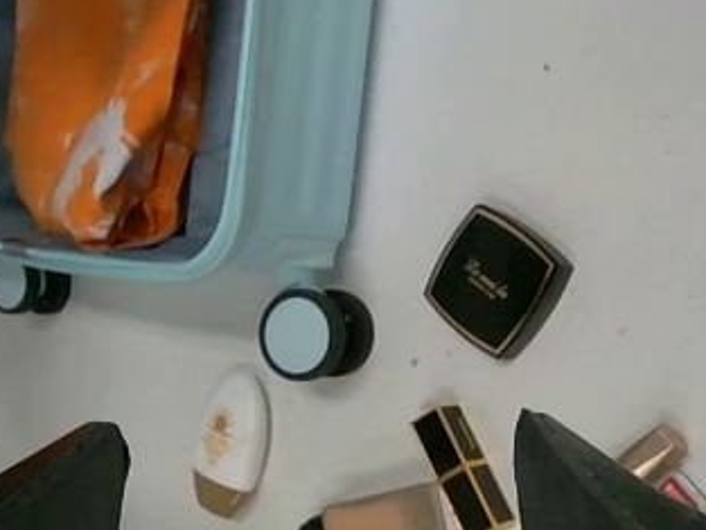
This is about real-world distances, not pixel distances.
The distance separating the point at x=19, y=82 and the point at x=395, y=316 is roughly 38 centimeters.
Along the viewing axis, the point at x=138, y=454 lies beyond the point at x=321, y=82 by 18 centimeters.
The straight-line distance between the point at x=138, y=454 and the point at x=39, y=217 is 20 centimeters.
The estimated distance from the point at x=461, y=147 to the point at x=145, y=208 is 22 centimeters.
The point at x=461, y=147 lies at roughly 51 centimeters from the camera.
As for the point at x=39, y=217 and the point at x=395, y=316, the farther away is the point at x=39, y=217.
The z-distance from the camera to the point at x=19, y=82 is 71 centimeters.
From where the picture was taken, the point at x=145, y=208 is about 60 centimeters away.
